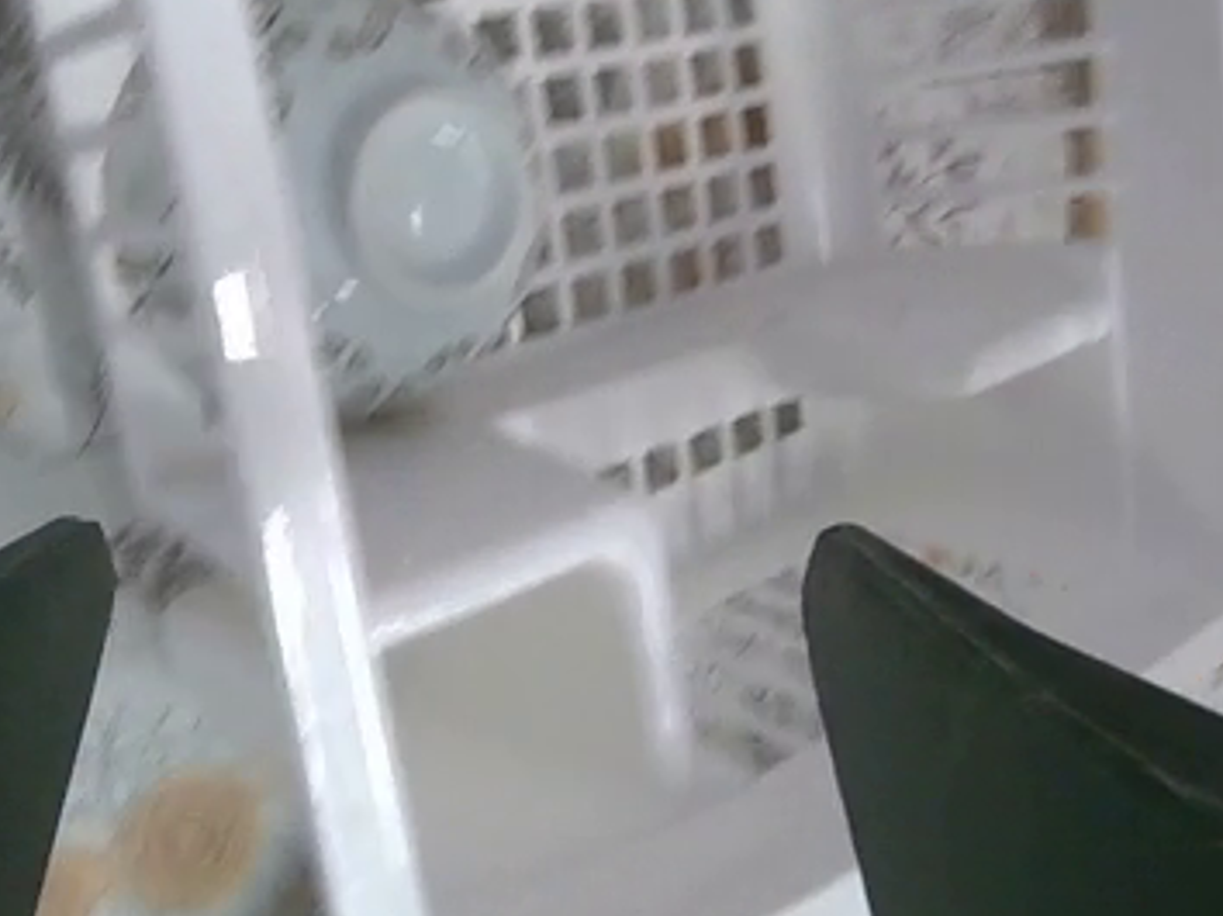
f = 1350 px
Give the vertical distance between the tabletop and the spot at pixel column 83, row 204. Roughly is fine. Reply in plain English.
Relative to the tabletop, the height of the spot at pixel column 83, row 204 is 16 mm.
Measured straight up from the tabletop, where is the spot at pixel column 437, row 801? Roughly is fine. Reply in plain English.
Measured up from the tabletop, the spot at pixel column 437, row 801 is at 80 mm.
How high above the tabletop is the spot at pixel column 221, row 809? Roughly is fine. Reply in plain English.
Measured up from the tabletop, the spot at pixel column 221, row 809 is at 0 mm.
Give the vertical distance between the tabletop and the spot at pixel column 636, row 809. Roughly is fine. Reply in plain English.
Relative to the tabletop, the height of the spot at pixel column 636, row 809 is 105 mm.
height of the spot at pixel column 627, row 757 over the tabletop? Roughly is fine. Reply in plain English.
Relative to the tabletop, the height of the spot at pixel column 627, row 757 is 98 mm.
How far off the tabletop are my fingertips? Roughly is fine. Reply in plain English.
To bring its tips level with the tabletop, the hand must descend 204 mm.
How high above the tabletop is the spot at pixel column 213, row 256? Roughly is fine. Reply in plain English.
Relative to the tabletop, the height of the spot at pixel column 213, row 256 is 145 mm.
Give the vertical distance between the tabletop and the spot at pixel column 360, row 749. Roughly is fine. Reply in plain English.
Relative to the tabletop, the height of the spot at pixel column 360, row 749 is 145 mm.
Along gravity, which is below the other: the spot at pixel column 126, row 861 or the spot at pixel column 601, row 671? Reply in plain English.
The one that's lower is the spot at pixel column 126, row 861.
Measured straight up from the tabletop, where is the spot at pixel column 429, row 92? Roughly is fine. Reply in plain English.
The spot at pixel column 429, row 92 is 67 mm above the tabletop.
